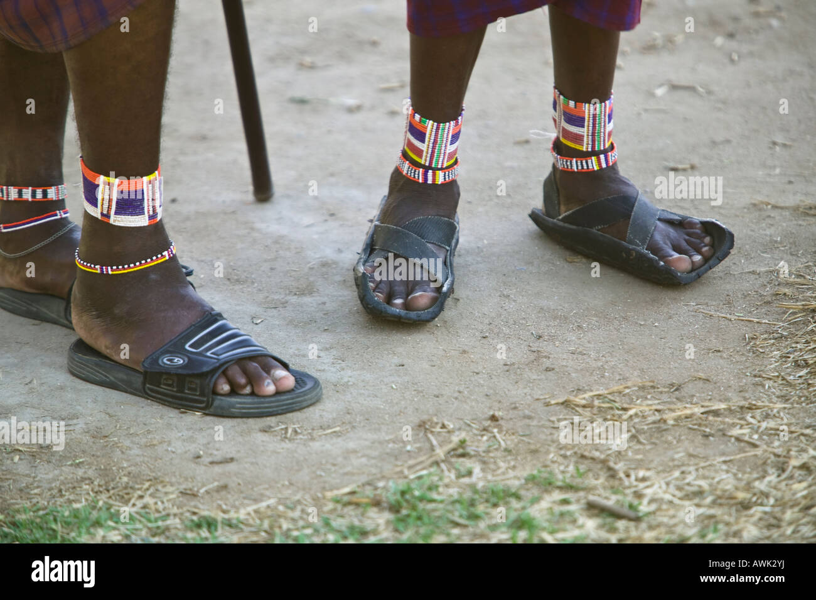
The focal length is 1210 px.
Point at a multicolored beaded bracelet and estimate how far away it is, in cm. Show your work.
Pixel: (127, 267)
Opposite edges: (78, 266), (174, 255)
Span in pixels = sqrt((174 - 78)^2 + (266 - 255)^2) = 97 px
True span: about 10.2 cm
Distance from the camera = focal length * true span / span in pixels = 1210 * 10.2 / 97 = 127.2 cm
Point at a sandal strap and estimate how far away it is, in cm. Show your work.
Pixel: (198, 360)
Opposite edges: (144, 389), (250, 336)
Span in pixels = sqrt((250 - 144)^2 + (389 - 336)^2) = 119 px
True span: about 12.0 cm
Distance from the camera = focal length * true span / span in pixels = 1210 * 12.0 / 119 = 122.0 cm
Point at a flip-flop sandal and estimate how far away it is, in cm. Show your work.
Pixel: (195, 373)
Opposite edges: (68, 360), (320, 385)
Span in pixels = sqrt((320 - 68)^2 + (385 - 360)^2) = 253 px
True span: about 25.6 cm
Distance from the camera = focal length * true span / span in pixels = 1210 * 25.6 / 253 = 122.4 cm
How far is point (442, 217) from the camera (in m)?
1.447
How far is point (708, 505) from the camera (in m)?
1.064
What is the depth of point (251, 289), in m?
1.484
